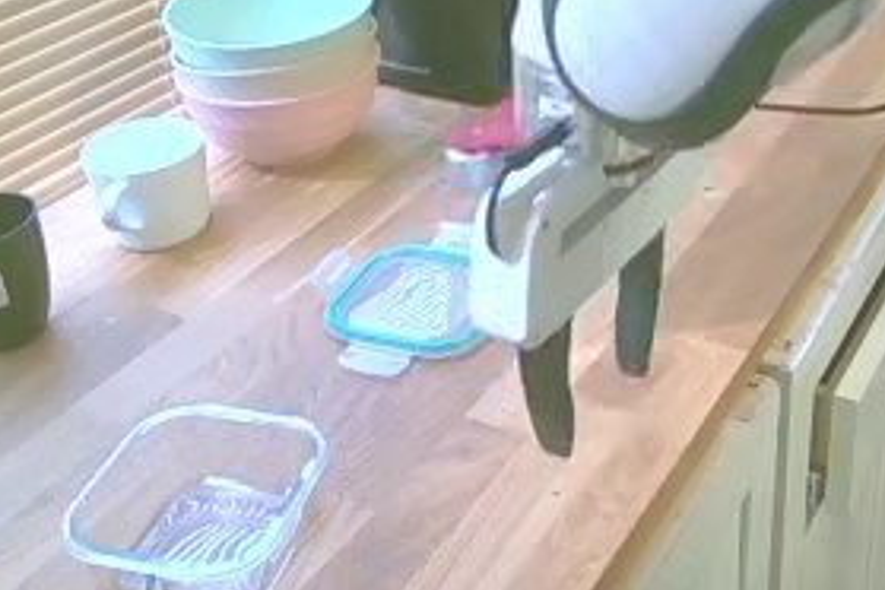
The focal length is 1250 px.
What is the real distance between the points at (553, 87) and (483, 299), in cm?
10.6
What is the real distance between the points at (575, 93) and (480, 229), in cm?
12.4
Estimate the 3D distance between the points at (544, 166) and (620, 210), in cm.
6.8
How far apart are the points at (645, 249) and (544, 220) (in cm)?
14.3
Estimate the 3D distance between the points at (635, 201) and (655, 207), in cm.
2.6
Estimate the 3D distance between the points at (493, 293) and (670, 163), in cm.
15.3
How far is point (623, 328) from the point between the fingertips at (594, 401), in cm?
4.8
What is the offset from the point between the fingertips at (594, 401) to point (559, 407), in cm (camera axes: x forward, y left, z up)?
-5.7, 2.3, 0.9
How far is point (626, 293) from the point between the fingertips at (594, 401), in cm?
6.4
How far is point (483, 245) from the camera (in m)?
0.584
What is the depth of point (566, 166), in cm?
60.4
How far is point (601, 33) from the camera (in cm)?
46.2
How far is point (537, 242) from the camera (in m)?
0.576
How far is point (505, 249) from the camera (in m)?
0.577
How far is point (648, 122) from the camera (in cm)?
47.0
